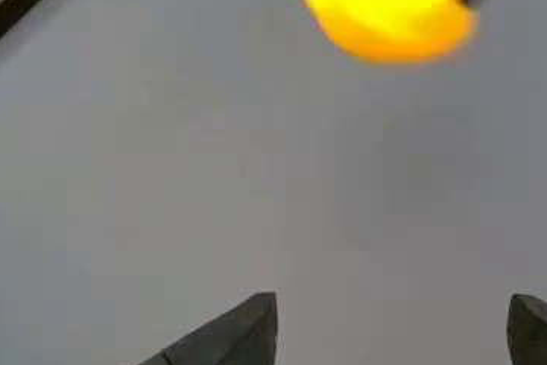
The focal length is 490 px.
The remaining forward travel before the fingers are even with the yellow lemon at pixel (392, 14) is 15 cm.
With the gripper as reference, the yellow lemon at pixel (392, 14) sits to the right.
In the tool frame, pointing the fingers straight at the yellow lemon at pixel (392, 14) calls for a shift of 1 cm to the right and 7 cm up.
